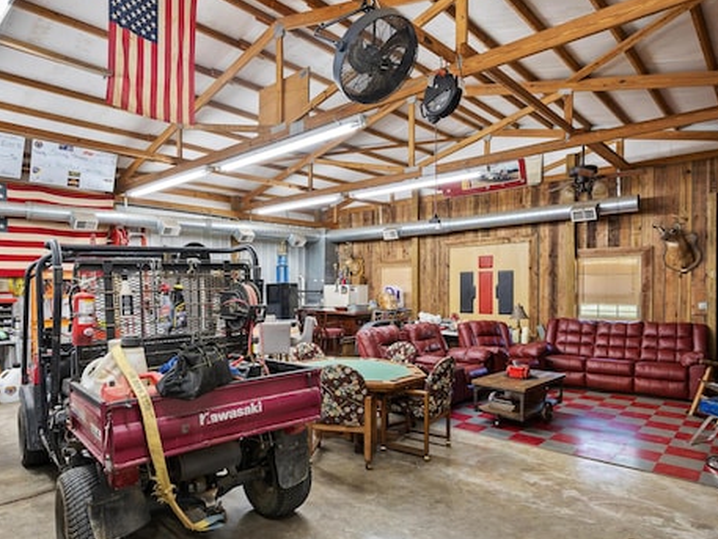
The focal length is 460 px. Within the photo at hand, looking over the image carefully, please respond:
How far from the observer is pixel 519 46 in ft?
13.3

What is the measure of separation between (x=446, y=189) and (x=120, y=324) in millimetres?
7193

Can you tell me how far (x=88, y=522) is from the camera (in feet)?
6.93

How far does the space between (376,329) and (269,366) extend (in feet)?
11.6

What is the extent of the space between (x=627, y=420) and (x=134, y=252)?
18.4 ft

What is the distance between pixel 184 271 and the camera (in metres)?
3.42

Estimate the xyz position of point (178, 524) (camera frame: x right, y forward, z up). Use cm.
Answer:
(-118, 284, -166)

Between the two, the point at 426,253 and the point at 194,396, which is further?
the point at 426,253

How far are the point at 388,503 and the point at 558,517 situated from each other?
1.13m

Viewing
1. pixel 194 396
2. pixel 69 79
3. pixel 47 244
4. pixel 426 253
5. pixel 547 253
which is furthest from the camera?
pixel 426 253

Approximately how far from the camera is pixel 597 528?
3.07 m

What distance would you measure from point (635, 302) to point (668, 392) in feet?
6.03

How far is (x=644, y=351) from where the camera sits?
23.6 ft

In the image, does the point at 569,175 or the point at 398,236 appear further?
the point at 398,236

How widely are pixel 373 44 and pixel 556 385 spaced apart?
5.31m

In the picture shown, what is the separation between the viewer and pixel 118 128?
657cm

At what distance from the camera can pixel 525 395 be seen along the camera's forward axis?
507 cm

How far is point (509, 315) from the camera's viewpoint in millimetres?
9218

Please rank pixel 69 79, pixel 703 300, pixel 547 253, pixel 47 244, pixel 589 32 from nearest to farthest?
pixel 47 244 → pixel 589 32 → pixel 69 79 → pixel 703 300 → pixel 547 253

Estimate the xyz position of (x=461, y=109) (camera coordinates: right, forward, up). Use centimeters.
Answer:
(149, 721, 239)

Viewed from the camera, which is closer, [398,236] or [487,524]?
[487,524]

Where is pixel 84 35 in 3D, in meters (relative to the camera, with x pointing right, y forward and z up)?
(-2.81, 4.55, 2.38)

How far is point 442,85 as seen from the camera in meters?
3.89
